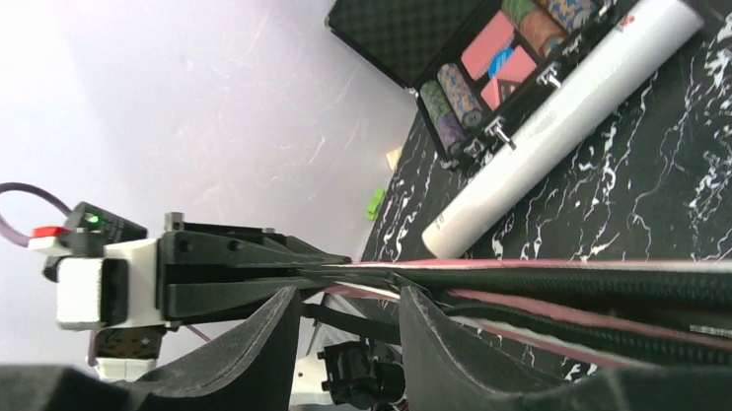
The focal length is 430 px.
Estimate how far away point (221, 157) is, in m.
0.766
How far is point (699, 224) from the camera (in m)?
0.405
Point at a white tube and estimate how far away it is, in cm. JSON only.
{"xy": [639, 44], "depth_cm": 44.4}
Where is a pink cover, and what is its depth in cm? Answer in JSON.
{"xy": [496, 34], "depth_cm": 67.3}
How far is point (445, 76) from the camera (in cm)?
72.8
